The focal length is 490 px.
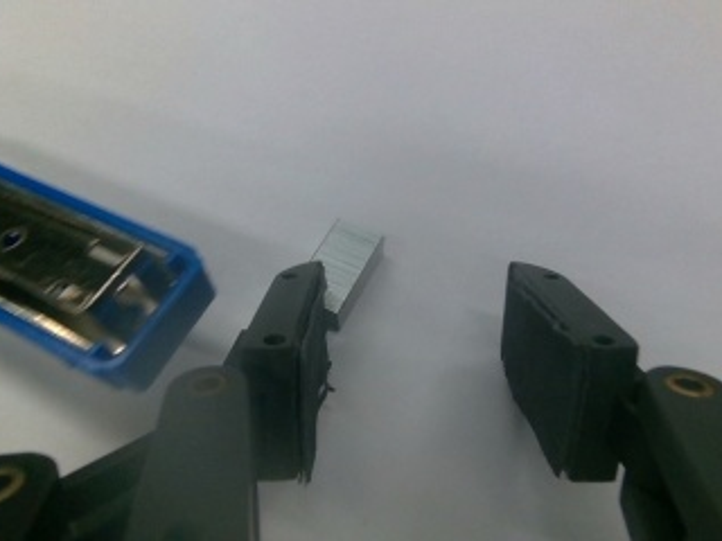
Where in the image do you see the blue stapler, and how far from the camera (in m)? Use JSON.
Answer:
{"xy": [64, 294], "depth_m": 0.075}

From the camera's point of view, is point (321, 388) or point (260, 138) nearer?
point (321, 388)

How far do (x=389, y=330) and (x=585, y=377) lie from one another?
0.052 metres

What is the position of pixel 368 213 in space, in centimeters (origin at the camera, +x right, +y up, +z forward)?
(0.2, 1.5, 13.1)

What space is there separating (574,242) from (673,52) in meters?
0.095

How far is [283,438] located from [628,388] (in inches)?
1.94

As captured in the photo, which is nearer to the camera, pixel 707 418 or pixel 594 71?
pixel 707 418

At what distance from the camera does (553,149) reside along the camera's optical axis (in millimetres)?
143

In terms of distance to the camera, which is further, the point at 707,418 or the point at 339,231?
the point at 339,231

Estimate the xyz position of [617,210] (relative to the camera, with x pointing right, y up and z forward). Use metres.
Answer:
(0.069, 0.016, 0.131)

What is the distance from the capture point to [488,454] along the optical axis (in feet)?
0.324

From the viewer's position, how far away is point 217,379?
0.215ft

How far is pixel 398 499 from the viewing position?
9.5 cm

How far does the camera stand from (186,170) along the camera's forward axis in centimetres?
14.0

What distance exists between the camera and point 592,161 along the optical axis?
0.140 metres

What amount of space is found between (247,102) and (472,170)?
73mm

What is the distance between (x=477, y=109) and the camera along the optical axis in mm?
152

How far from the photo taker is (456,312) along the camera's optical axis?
0.379ft
